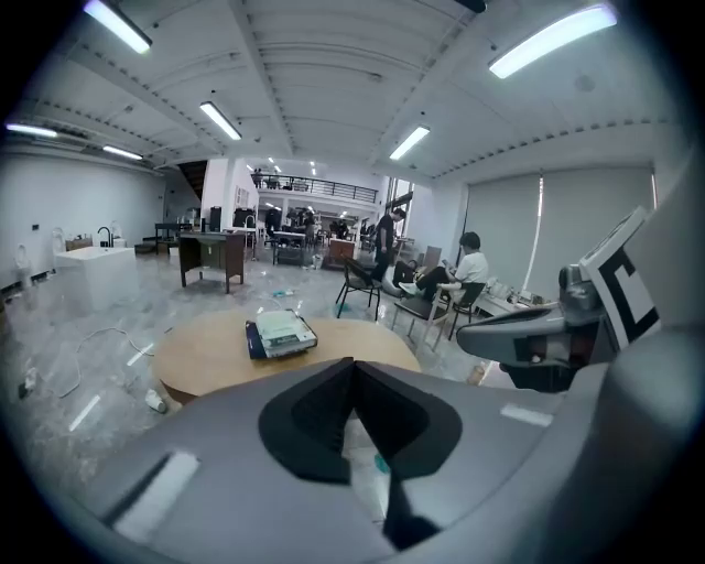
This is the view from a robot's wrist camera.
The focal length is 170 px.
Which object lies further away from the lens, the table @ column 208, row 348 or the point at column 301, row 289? the point at column 301, row 289
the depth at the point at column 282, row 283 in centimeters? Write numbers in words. two hundred sixty-one centimetres
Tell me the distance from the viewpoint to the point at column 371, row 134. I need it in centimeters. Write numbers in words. two hundred sixty-one centimetres
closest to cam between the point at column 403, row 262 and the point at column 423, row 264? the point at column 403, row 262
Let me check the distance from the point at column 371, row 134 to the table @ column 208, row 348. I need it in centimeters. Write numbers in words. three hundred eighty-three centimetres
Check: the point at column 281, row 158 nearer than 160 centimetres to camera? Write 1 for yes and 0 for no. 0
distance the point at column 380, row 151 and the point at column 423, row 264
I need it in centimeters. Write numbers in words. three hundred fifteen centimetres
